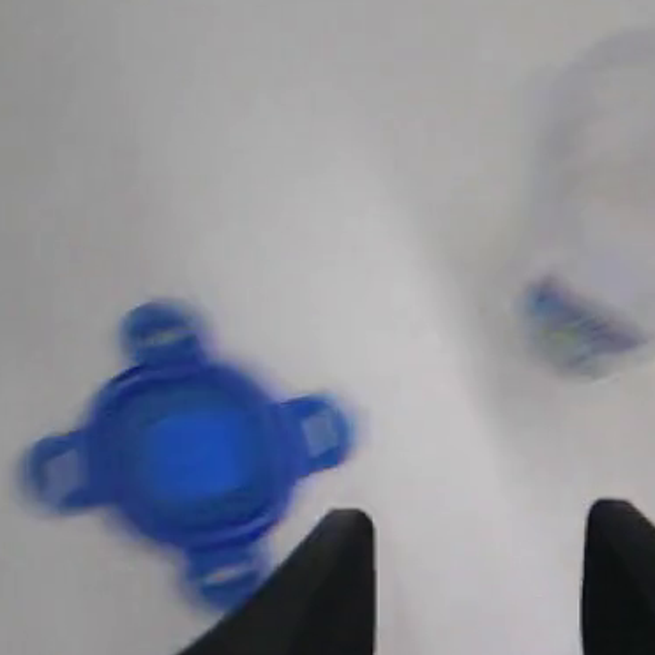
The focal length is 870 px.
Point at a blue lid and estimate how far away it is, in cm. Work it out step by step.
Location: (186, 445)
Edges: (97, 395), (285, 511)
Size in the image = √((285 − 97)² + (511 − 395)²) = 221 px
Actual size ≈ 9.0 cm
Depth = focal length × actual size ÷ size in the image = 870 × 9.0 ÷ 221 = 35.4 cm
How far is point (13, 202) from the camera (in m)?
0.378
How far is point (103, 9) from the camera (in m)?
0.408
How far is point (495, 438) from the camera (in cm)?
37.9
